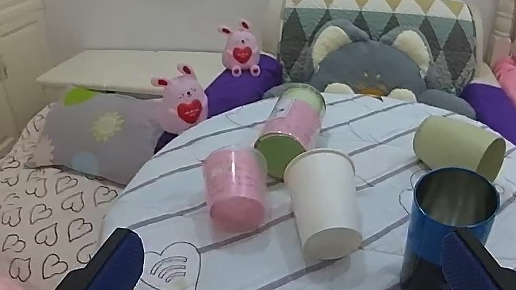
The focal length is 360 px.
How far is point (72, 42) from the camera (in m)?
1.72
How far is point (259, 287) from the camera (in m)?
0.29
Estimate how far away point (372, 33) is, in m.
1.12
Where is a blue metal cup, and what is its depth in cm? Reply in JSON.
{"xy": [451, 197], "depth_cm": 26.5}
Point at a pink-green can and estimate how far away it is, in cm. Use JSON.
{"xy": [292, 125], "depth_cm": 41.2}
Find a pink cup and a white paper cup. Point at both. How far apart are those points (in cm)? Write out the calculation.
Pink cup: pixel (234, 173), depth ≈ 34.9 cm
White paper cup: pixel (319, 176), depth ≈ 33.3 cm
Difference in the image plane ≈ 8.2 cm
Depth difference = 34.9 − 33.3 = 1.6 cm
Total distance = √(difference in the image plane² + depth difference²) = √(8.2² + 1.6²) = 8.4 cm
